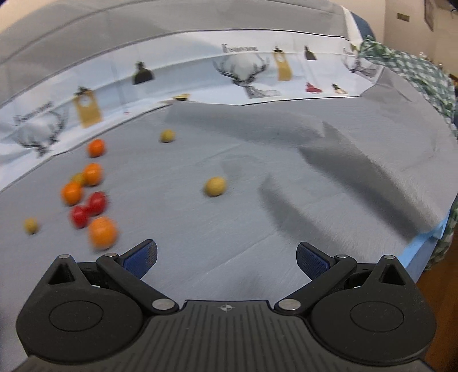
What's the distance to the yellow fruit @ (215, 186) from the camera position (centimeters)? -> ~29.4 cm
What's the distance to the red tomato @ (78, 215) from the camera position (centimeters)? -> ~24.9 cm
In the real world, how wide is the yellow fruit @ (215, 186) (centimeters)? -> ~3.0 cm
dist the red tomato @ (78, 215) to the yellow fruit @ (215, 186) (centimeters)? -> ~20.2 cm
